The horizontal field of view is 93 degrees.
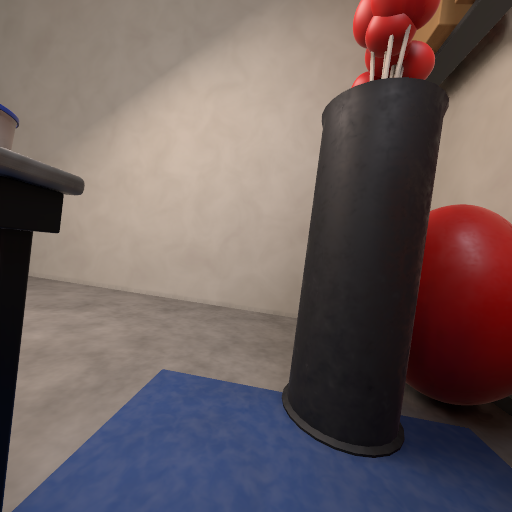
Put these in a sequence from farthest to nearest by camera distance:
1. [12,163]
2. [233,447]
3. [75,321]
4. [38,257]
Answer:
[38,257], [75,321], [233,447], [12,163]

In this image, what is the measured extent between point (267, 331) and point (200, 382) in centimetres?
94.3

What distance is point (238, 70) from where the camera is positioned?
8.418 ft

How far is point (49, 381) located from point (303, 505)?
1.041 metres

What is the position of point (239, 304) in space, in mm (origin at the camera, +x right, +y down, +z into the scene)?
(-176, 516, 2578)

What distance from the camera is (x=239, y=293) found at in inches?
101.48

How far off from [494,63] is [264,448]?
8.817ft

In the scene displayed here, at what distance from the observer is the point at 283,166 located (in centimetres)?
251.8

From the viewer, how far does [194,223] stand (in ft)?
8.627

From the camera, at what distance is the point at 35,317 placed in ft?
5.365

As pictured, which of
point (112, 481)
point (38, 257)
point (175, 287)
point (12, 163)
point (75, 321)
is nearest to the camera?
point (12, 163)

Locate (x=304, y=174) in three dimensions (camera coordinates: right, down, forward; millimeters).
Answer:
(499, -839, 2494)

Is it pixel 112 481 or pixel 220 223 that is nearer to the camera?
pixel 112 481

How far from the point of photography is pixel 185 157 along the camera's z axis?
263.7cm

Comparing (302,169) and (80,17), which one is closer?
(302,169)

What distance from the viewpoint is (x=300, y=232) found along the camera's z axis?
2.502 m

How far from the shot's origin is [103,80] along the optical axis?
2741 millimetres

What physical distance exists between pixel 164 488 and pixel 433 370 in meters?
1.101

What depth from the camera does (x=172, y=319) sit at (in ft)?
6.434

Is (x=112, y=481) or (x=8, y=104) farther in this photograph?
(x=8, y=104)

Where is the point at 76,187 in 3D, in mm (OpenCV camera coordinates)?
(-351, -134, 473)

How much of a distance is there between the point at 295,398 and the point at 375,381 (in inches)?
12.42

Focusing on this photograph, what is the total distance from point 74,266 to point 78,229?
1.408 ft
